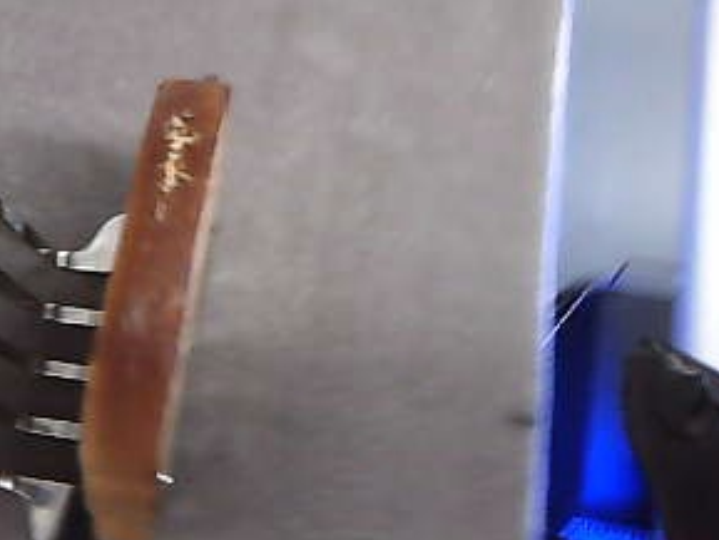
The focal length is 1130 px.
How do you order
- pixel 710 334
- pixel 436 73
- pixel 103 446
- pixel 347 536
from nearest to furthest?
1. pixel 347 536
2. pixel 103 446
3. pixel 710 334
4. pixel 436 73

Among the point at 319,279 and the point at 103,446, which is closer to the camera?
the point at 103,446

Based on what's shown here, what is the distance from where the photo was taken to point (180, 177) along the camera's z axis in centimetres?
25.9

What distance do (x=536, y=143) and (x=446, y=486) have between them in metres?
0.125

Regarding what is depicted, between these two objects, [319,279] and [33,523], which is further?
[319,279]

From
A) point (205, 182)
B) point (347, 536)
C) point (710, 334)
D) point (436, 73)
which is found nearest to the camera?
point (347, 536)

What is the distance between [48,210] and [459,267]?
5.81 inches

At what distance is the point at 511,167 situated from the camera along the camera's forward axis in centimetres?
40.8

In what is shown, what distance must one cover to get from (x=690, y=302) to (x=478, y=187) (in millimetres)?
79

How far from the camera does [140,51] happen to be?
1.373ft

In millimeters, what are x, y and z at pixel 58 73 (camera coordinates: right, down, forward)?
(-114, -74, 415)

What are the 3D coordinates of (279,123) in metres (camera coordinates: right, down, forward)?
(-0.029, -0.054, 0.411)

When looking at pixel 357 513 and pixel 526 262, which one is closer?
pixel 357 513

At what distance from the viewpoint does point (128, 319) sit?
239 millimetres

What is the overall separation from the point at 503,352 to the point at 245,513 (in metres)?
0.101

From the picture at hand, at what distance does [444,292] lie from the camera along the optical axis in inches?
15.55

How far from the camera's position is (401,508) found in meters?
0.095

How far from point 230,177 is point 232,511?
11.5cm

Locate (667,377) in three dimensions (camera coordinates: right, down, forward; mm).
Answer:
(31, 10, 119)

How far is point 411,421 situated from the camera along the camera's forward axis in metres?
0.383

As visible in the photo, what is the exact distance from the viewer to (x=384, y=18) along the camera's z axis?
0.425m

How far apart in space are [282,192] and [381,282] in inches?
1.89

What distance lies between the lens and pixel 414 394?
385mm
